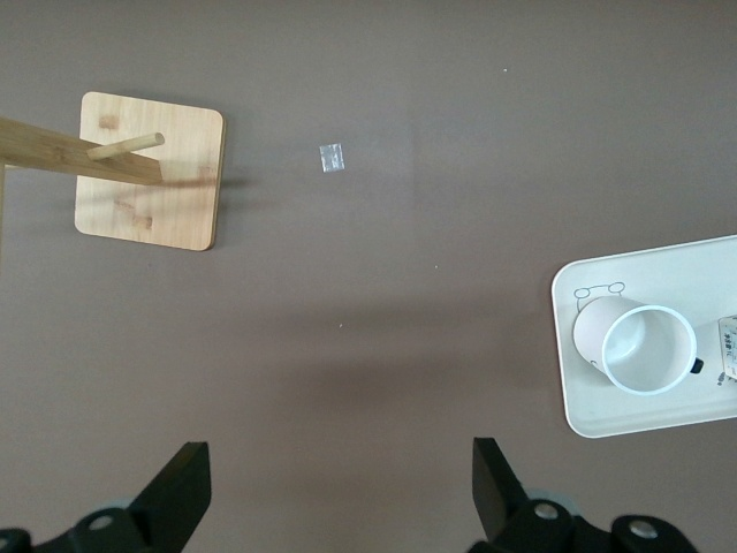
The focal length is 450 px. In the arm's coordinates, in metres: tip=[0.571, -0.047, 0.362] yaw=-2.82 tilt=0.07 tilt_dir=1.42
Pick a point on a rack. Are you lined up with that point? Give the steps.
Rack: at (150, 173)
Where the gripper would land: (373, 288)
Error right in the picture ≈ -0.241 m
Error up in the picture ≈ 0.136 m
Picture right, in the arm's axes = (cos(yaw), sin(yaw)) = (cos(-2.82), sin(-2.82)) = (-0.949, -0.316)
Picture up, in the arm's axes = (-sin(yaw), cos(yaw)) = (0.316, -0.949)
Move = error right · picture right + error up · picture up = -0.241 · (-0.949, -0.316) + 0.136 · (0.316, -0.949) = (0.272, -0.053) m
Target = tip + move = (0.571, -0.047) + (0.272, -0.053) = (0.843, -0.100) m
Length of the move = √(0.272² + (-0.053)²) = 0.277 m
Lined up (within 0.02 m)? 0.277 ≥ 0.02, so no
